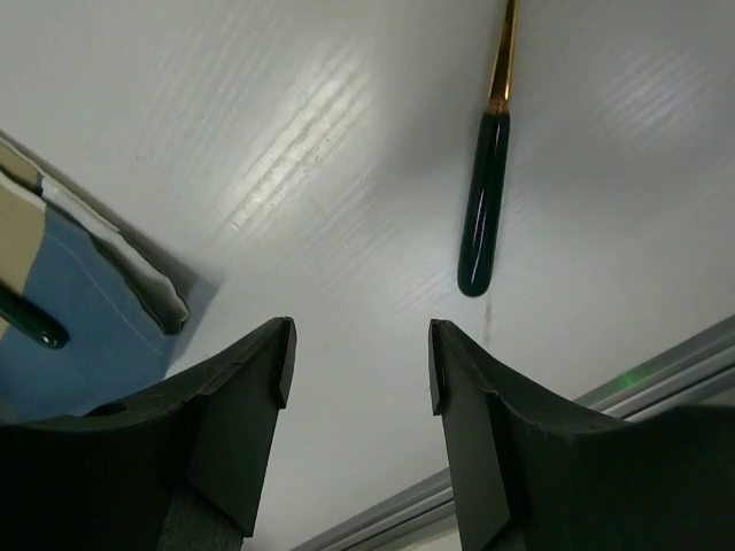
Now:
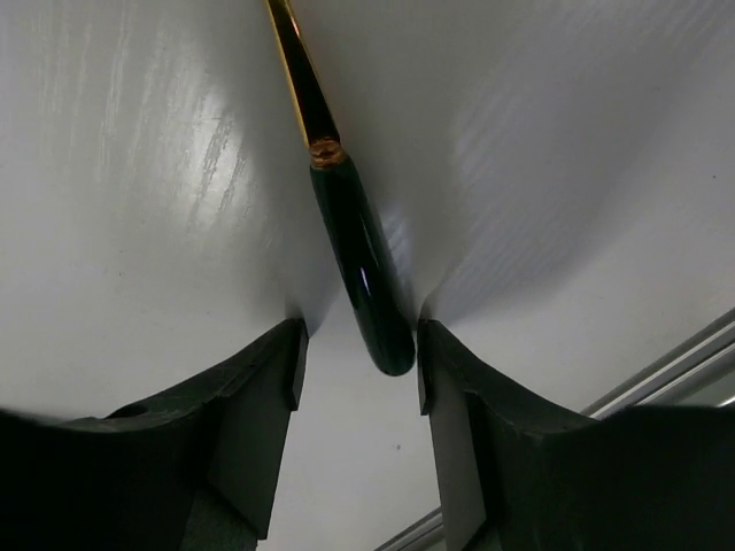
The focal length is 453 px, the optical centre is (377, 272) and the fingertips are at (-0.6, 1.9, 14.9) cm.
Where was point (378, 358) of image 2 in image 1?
[463, 276]
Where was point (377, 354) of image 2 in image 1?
[465, 268]
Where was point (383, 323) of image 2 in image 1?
[481, 241]
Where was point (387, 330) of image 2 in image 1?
[482, 248]
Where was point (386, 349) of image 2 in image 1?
[477, 267]
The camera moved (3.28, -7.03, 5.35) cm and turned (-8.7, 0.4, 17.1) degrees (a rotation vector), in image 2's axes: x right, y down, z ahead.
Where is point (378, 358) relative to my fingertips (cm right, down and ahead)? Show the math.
Match in image 1: (463, 276)
Lens distortion: small
Without the rotation = (463, 276) rotated by (8.7, -0.4, -17.1) degrees = (448, 182)
Disparity in y = 182 - 358 = -176 px
Pixels from centre = 182 - 272 = -90 px
Depth = (focal length * move down - pixels from centre * move ahead) / disparity = (453 * (-7.03) - (-90) * 5.35) / (-176) = (-3184.59 - (-481.5)) / (-176) = -2703.09 / (-176) = 15.4 cm
Right of the camera = (x - centre x) * depth / focal length = (378 - 377) * 15.4 / 453 = 0.0 cm
Down from the camera = (y - centre y) * depth / focal length = (358 - 272) * 15.4 / 453 = 2.9 cm
From the fingertips = (right, down, depth) - fingertips = (0.0, 2.9, 15.4) - (-0.6, 1.9, 14.9) = (0.6, 1.0, 0.5) cm
Is that point where the fingertips would close? yes
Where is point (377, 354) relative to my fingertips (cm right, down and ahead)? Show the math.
Match in image 1: (465, 268)
Lens distortion: small
Without the rotation = (465, 268) rotated by (8.7, -0.4, -17.1) degrees = (448, 174)
Disparity in y = 174 - 354 = -180 px
Pixels from centre = 174 - 272 = -98 px
Depth = (focal length * move down - pixels from centre * move ahead) / disparity = (453 * (-7.03) - (-98) * 5.35) / (-180) = (-3184.59 - (-524.3)) / (-180) = -2660.29 / (-180) = 14.8 cm
Right of the camera = (x - centre x) * depth / focal length = (377 - 377) * 14.8 / 453 = 0.0 cm
Down from the camera = (y - centre y) * depth / focal length = (354 - 272) * 14.8 / 453 = 2.7 cm
From the fingertips = (right, down, depth) - fingertips = (0.0, 2.7, 14.8) - (-0.6, 1.9, 14.9) = (0.6, 0.8, -0.1) cm
Is that point where the fingertips would close? yes
